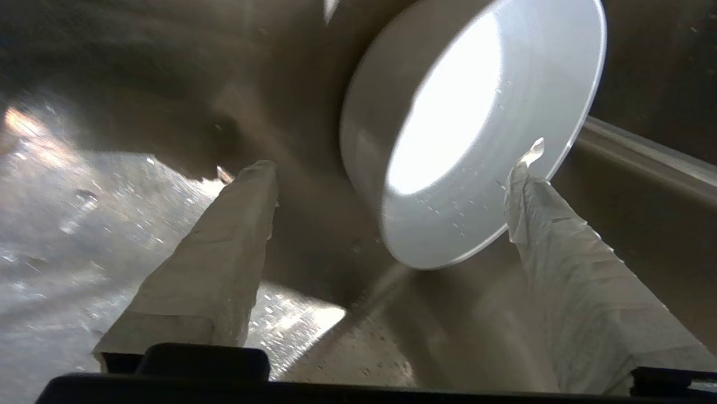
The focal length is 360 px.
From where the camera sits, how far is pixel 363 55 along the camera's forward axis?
0.15 m

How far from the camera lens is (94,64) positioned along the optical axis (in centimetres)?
9.8

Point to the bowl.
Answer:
(476, 140)

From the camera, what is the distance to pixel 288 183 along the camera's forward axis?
0.16 metres

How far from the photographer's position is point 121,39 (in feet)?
0.33

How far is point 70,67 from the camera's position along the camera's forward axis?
0.10m
